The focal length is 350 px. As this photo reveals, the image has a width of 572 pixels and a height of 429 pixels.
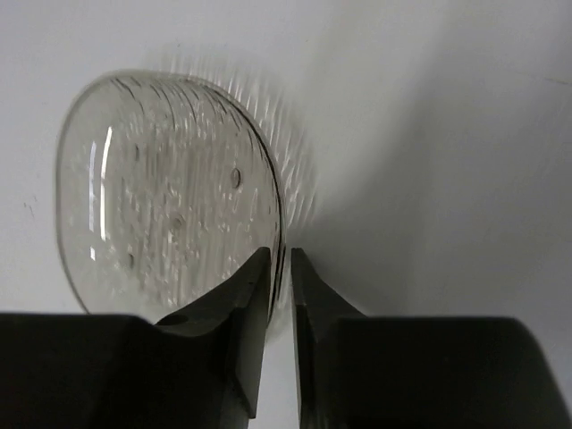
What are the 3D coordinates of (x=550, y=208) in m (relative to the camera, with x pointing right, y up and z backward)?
(0.076, 0.001, -0.103)

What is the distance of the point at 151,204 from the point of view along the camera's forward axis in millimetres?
181

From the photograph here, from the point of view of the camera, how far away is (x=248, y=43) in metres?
0.151

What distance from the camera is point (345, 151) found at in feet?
0.440

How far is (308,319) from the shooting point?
7.6cm

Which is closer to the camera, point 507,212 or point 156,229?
point 507,212

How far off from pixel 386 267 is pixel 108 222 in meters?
0.163

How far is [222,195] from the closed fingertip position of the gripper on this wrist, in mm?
38

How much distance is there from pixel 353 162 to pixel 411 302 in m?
0.056

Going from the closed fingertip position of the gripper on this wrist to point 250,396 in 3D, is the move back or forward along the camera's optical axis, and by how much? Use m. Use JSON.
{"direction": "back", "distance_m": 0.055}

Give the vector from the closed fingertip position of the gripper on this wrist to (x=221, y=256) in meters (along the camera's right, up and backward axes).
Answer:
(-0.028, -0.002, -0.015)

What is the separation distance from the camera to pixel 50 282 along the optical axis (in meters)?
0.282

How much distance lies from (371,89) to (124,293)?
17.9 cm

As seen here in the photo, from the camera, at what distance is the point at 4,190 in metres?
0.306

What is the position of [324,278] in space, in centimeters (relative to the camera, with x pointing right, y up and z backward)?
(1.3, -2.8, -14.5)

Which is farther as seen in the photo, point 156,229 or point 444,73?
point 156,229

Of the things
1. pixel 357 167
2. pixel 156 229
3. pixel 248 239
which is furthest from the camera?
pixel 156 229

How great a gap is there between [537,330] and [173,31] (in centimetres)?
19.7

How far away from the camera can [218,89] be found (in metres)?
0.159

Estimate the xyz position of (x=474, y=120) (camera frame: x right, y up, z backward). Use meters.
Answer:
(0.057, 0.029, -0.110)

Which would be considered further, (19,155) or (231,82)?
(19,155)

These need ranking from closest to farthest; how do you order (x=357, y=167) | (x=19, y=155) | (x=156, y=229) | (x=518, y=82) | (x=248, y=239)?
1. (x=518, y=82)
2. (x=357, y=167)
3. (x=248, y=239)
4. (x=156, y=229)
5. (x=19, y=155)

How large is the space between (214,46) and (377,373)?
0.540 ft

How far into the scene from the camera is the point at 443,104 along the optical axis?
11.4 cm

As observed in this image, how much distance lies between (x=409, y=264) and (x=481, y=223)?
28mm

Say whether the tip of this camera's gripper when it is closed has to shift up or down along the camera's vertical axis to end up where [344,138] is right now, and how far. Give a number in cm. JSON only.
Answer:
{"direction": "up", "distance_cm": 4.7}

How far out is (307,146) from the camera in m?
0.141
